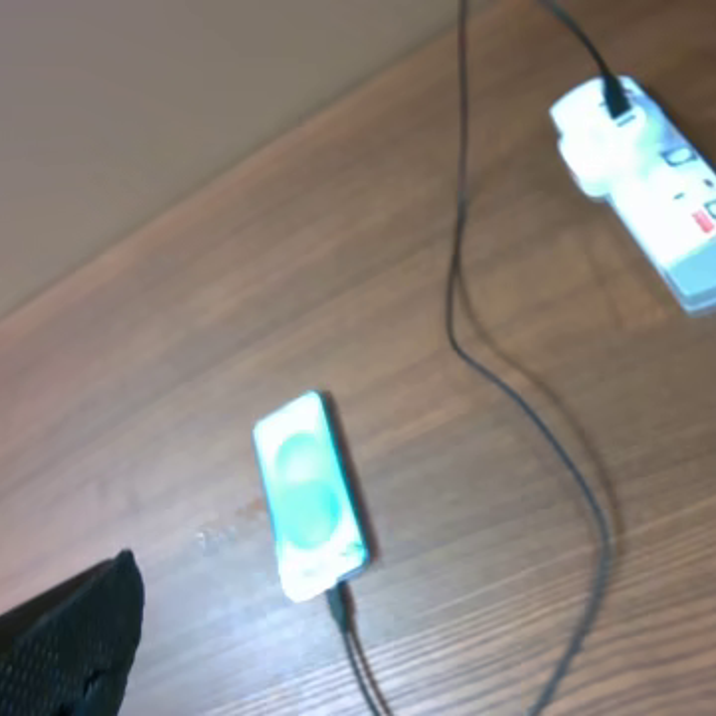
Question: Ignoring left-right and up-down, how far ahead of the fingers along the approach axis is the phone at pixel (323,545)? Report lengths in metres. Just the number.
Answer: 0.290

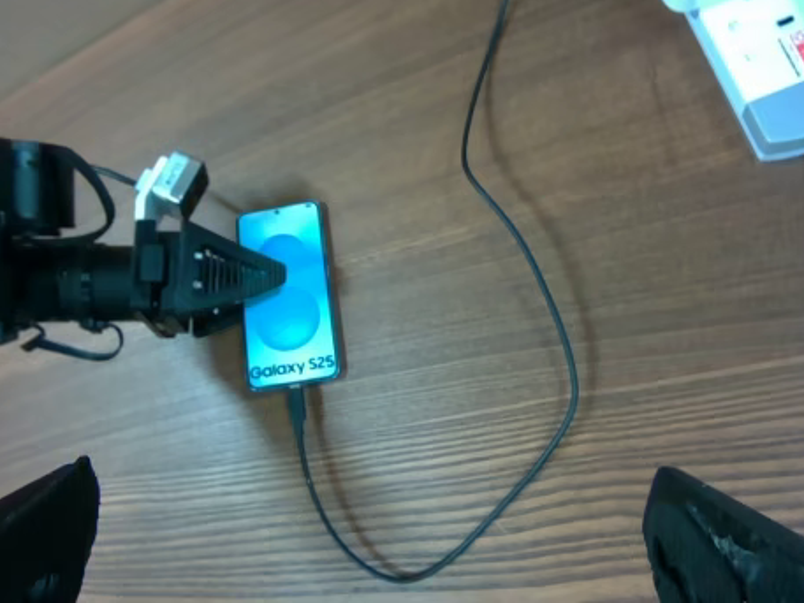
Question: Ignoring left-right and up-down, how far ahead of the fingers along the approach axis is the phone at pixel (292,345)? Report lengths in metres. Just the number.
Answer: 0.294

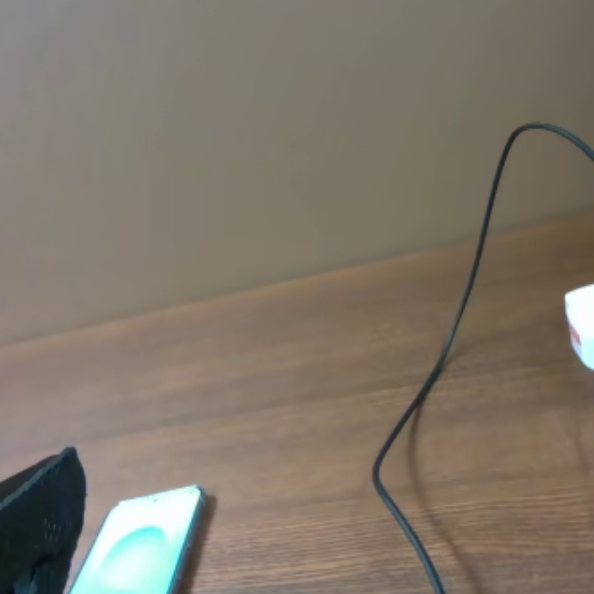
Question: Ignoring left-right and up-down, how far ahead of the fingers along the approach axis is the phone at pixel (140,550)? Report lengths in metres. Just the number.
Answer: 0.170

